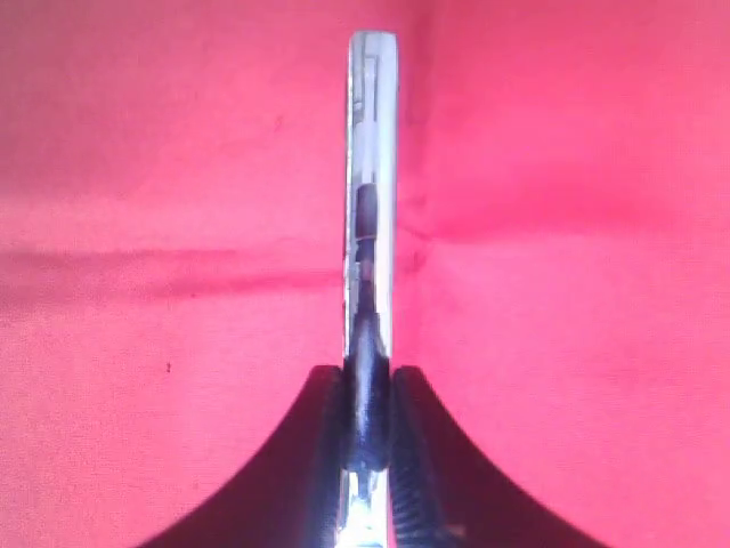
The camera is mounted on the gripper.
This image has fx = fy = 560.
Find the distance between pixel (x=574, y=72) and the camera.

Depth: 177 mm.

Would you say pixel (x=432, y=420) is behind pixel (x=129, y=498), depth-wise, from the camera's view? Yes or no?

No.

How much farther off is pixel (x=674, y=206) than pixel (x=363, y=134)?

About 64 mm.

Given 100 mm, is pixel (x=154, y=522) nearer the camera than that? Yes or no?

No.

How far back from the lens is pixel (x=256, y=488)?

I'd estimate 73 mm.

Estimate the real-world distance between pixel (x=256, y=488) and pixel (x=129, y=498).

approx 145 mm

